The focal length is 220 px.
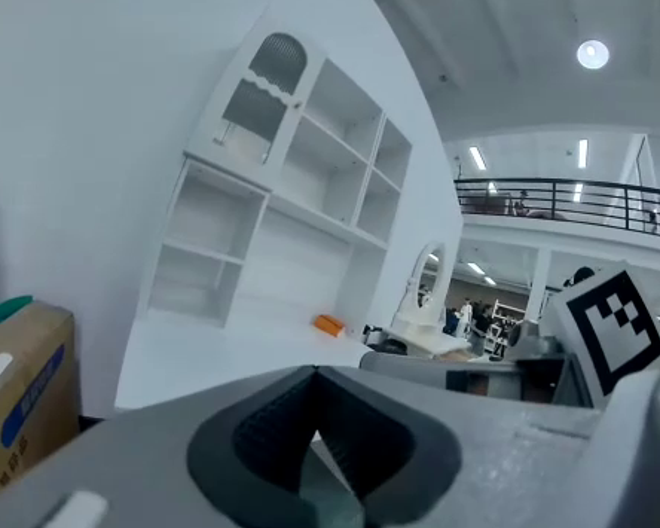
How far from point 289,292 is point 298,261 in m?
0.155

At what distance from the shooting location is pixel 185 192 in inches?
27.10

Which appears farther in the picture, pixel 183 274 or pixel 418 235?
pixel 418 235

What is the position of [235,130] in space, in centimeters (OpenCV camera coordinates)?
(-27.6, -39.9, 56.8)

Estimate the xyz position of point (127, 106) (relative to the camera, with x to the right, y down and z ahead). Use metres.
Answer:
(-0.669, -0.527, 0.476)

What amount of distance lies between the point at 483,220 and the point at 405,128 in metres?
2.950

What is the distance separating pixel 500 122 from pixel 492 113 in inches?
9.20

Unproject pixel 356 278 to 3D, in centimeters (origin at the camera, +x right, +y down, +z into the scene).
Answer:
(14.0, 8.0, 120.5)

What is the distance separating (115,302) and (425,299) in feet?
7.098

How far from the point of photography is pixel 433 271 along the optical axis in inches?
81.54

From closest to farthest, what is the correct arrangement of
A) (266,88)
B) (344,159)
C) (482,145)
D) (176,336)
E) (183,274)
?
(176,336), (266,88), (183,274), (344,159), (482,145)

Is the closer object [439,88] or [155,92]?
[155,92]

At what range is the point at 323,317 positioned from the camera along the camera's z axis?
3.698 ft

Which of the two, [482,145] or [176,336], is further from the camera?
[482,145]

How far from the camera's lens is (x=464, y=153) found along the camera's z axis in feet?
16.548

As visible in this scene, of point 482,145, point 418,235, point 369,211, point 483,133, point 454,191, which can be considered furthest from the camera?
point 482,145

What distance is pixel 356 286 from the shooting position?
1.194 m

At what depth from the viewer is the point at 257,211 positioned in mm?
679

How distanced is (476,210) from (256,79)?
438.3 cm

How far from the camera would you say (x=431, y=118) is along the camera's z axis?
1608 mm

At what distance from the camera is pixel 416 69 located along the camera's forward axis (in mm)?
3477

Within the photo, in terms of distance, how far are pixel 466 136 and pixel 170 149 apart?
4.981 metres

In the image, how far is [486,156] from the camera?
15.599ft
